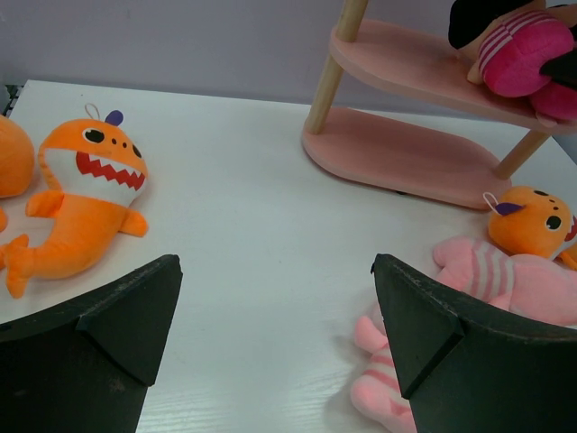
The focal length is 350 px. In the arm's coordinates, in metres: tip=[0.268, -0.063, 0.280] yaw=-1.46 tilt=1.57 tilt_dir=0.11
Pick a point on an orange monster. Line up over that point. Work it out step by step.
Orange monster: pixel (95, 171)
Spot straight below the gripper: (233, 405)
Offset right in the picture ~ -0.185 m
Offset up in the picture ~ 0.219 m
Picture right, in the arm's axes = (cos(yaw), sin(yaw)) = (cos(-1.46), sin(-1.46)) = (0.111, -0.994)
Picture up, in the arm's axes = (-sin(yaw), cos(yaw)) = (0.994, 0.111)
Move = offset right * picture right + offset up * picture up = -0.185 * (0.111, -0.994) + 0.219 * (0.994, 0.111) = (0.197, 0.208) m
Goal = tip + move = (0.268, -0.063) + (0.197, 0.208) = (0.465, 0.145) m
Distance to move = sqrt(0.197**2 + 0.208**2) = 0.286 m
Lined up already (within 0.02 m)? 0.286 >= 0.02, so no
